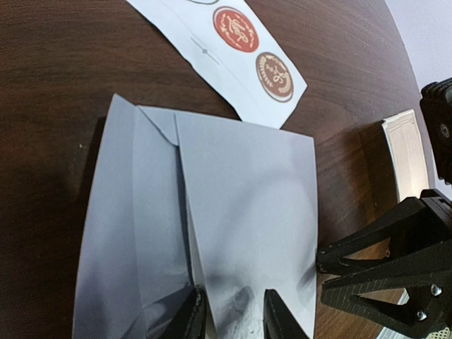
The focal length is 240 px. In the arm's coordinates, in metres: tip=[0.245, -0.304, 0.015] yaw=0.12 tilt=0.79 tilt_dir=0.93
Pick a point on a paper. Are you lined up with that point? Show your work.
Paper: at (220, 37)
Spot straight below the gripper: (225, 295)
Offset right in the picture ≈ -0.005 m
Offset up in the picture ≈ 0.126 m
Picture right, in the arm's axes = (cos(yaw), sin(yaw)) = (cos(0.12), sin(0.12)) = (0.993, 0.120)
Picture up, in the arm's axes = (-sin(yaw), cos(yaw)) = (-0.120, 0.993)
Move = offset right × picture right + offset up × picture up = -0.005 × (0.993, 0.120) + 0.126 × (-0.120, 0.993) = (-0.020, 0.125) m
Target = tip + move = (0.245, -0.304) + (-0.020, 0.125) = (0.225, -0.179) m
Distance to move = √((-0.020)² + 0.125²) = 0.127 m
Lined up (within 0.02 m)? 0.127 ≥ 0.02, so no
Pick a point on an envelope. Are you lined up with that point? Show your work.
Envelope: at (203, 200)
Spot straight below the gripper: (225, 295)
Offset right in the picture ≈ -0.011 m
Offset up in the picture ≈ 0.043 m
Picture right, in the arm's axes = (cos(yaw), sin(yaw)) = (cos(0.12), sin(0.12)) = (0.993, 0.120)
Picture up, in the arm's axes = (-sin(yaw), cos(yaw)) = (-0.120, 0.993)
Move = offset right × picture right + offset up × picture up = -0.011 × (0.993, 0.120) + 0.043 × (-0.120, 0.993) = (-0.016, 0.041) m
Target = tip + move = (0.245, -0.304) + (-0.016, 0.041) = (0.229, -0.263) m
Distance to move = √((-0.016)² + 0.041²) = 0.044 m
Lined up (within 0.02 m)? 0.044 ≥ 0.02, so no
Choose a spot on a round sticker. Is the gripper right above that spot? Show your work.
Round sticker: at (273, 74)
Spot straight below the gripper: (225, 295)
Offset right in the picture ≈ 0.031 m
Offset up in the picture ≈ 0.116 m
Picture right, in the arm's axes = (cos(yaw), sin(yaw)) = (cos(0.12), sin(0.12)) = (0.993, 0.120)
Picture up, in the arm's axes = (-sin(yaw), cos(yaw)) = (-0.120, 0.993)
Move = offset right × picture right + offset up × picture up = 0.031 × (0.993, 0.120) + 0.116 × (-0.120, 0.993) = (0.017, 0.119) m
Target = tip + move = (0.245, -0.304) + (0.017, 0.119) = (0.262, -0.185) m
Distance to move = √(0.017² + 0.119²) = 0.120 m
Lined up (within 0.02 m)? 0.120 ≥ 0.02, so no
